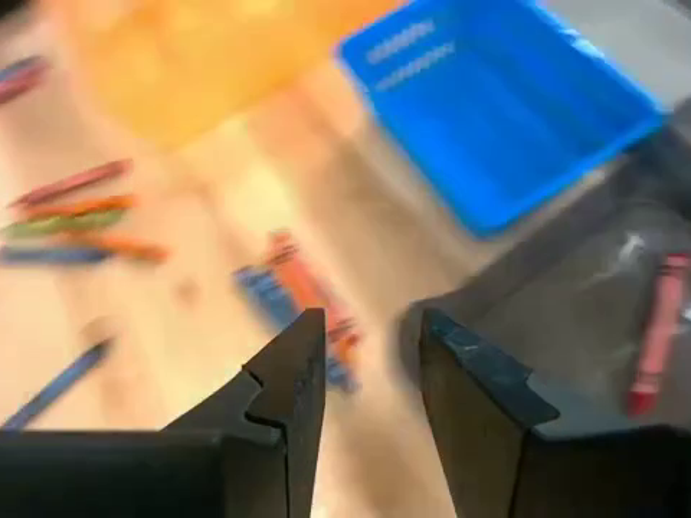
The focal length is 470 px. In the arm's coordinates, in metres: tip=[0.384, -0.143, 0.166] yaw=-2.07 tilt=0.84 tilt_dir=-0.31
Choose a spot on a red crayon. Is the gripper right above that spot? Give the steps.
Red crayon: pixel (677, 265)
Going straight down, the gripper lands at: (420, 420)
Gap right in the image ≈ 0.146 m
Gap up in the image ≈ 0.077 m
Image right, in the arm's axes = (cos(yaw), sin(yaw)) = (cos(-2.07), sin(-2.07)) = (-0.479, -0.878)
Image up, in the arm's axes = (-sin(yaw), cos(yaw)) = (0.878, -0.479)
Move = gap right · image right + gap up · image up = 0.146 · (-0.479, -0.878) + 0.077 · (0.878, -0.479) = (-0.002, -0.165) m
New position = tip + move = (0.384, -0.143) + (-0.002, -0.165) = (0.382, -0.308) m
Length of the move = √((-0.002)² + (-0.165)²) = 0.165 m
Lined up (within 0.02 m)? 0.165 ≥ 0.02, so no
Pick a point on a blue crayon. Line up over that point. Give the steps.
Blue crayon: pixel (62, 256)
Going straight down, the gripper lands at: (420, 420)
Gap right in the image ≈ -0.242 m
Gap up in the image ≈ 0.114 m
Image right, in the arm's axes = (cos(yaw), sin(yaw)) = (cos(-2.07), sin(-2.07)) = (-0.479, -0.878)
Image up, in the arm's axes = (-sin(yaw), cos(yaw)) = (0.878, -0.479)
Move = gap right · image right + gap up · image up = -0.242 · (-0.479, -0.878) + 0.114 · (0.878, -0.479) = (0.216, 0.158) m
New position = tip + move = (0.384, -0.143) + (0.216, 0.158) = (0.600, 0.015) m
Length of the move = √(0.216² + 0.158²) = 0.268 m
Lined up to begin with (within 0.02 m)? 0.268 ≥ 0.02, so no
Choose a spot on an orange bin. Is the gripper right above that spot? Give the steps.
Orange bin: pixel (177, 58)
Going straight down, the gripper lands at: (420, 420)
Gap right in the image ≈ -0.174 m
Gap up in the image ≈ 0.284 m
Image right, in the arm's axes = (cos(yaw), sin(yaw)) = (cos(-2.07), sin(-2.07)) = (-0.479, -0.878)
Image up, in the arm's axes = (-sin(yaw), cos(yaw)) = (0.878, -0.479)
Move = gap right · image right + gap up · image up = -0.174 · (-0.479, -0.878) + 0.284 · (0.878, -0.479) = (0.333, 0.017) m
New position = tip + move = (0.384, -0.143) + (0.333, 0.017) = (0.717, -0.126) m
Length of the move = √(0.333² + 0.017²) = 0.333 m
Lined up (within 0.02 m)? 0.333 ≥ 0.02, so no
